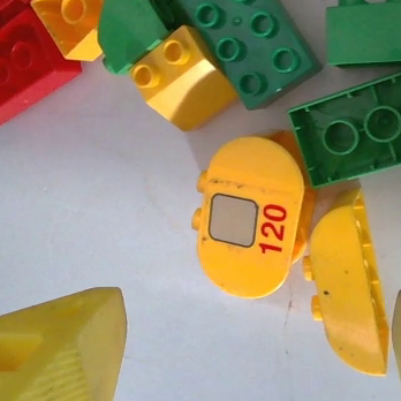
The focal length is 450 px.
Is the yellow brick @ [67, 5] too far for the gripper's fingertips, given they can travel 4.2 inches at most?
Yes
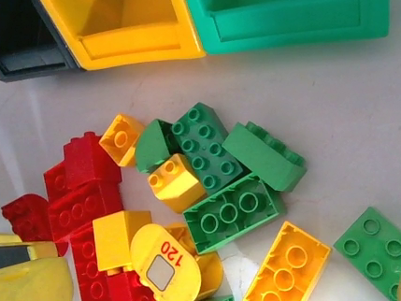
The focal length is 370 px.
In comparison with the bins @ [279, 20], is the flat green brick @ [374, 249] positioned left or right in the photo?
right
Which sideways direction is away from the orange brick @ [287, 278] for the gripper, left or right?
left
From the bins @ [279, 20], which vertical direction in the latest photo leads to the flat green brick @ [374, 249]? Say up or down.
down
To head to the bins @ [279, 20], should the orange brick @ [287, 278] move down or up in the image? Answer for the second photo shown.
up
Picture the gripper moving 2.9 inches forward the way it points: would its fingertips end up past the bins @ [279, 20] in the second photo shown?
No
